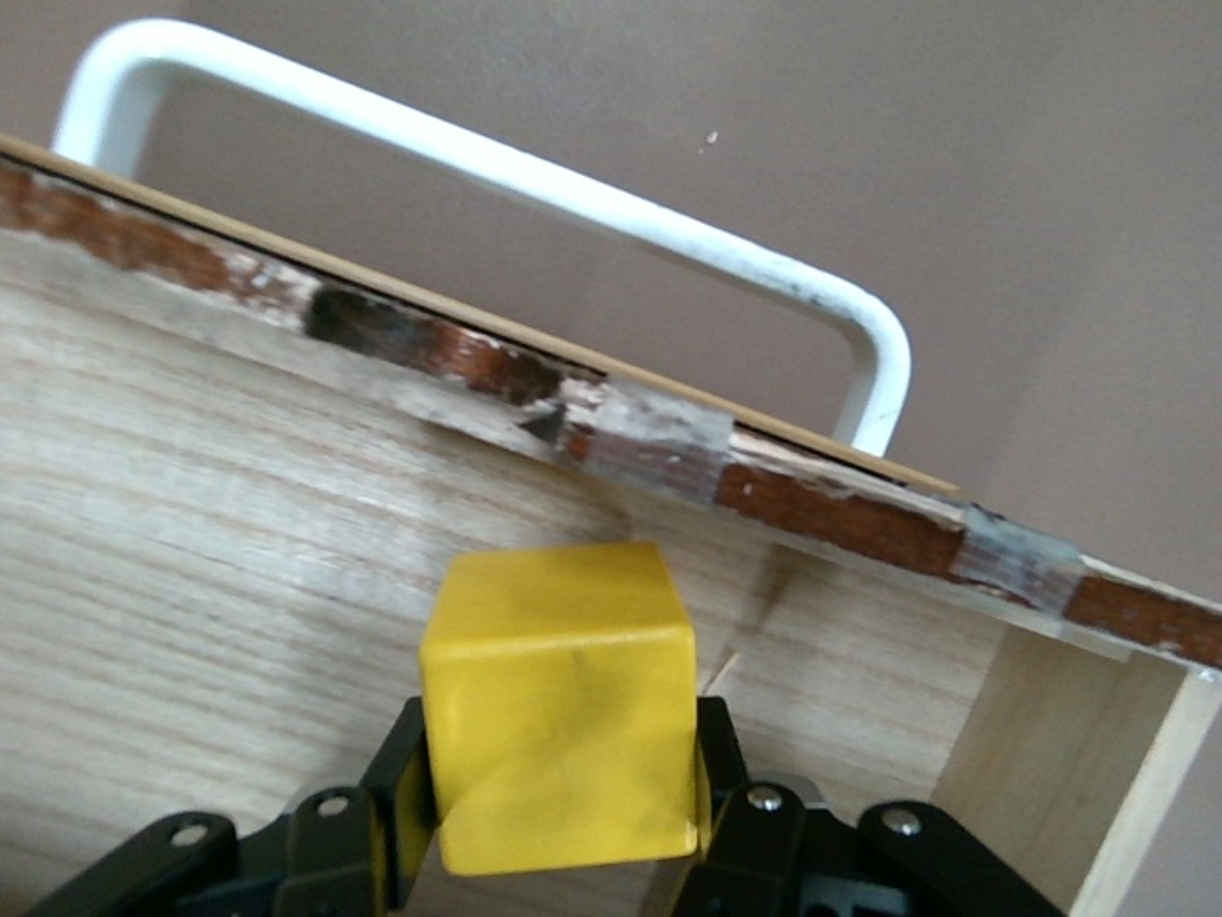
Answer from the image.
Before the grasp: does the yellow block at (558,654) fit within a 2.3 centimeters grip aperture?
no
